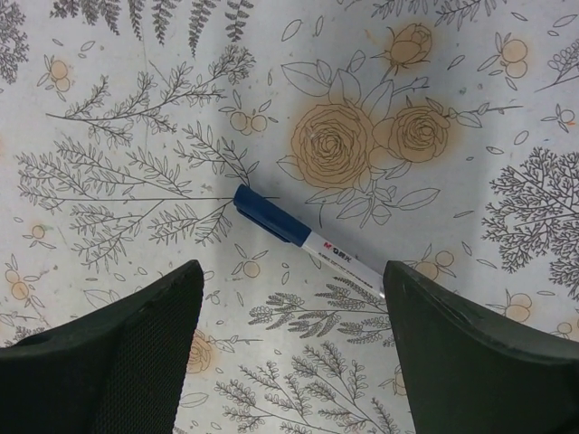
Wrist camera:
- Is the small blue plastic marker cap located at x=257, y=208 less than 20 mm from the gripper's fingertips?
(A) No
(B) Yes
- (A)
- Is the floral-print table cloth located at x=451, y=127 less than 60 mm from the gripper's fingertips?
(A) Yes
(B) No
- (B)
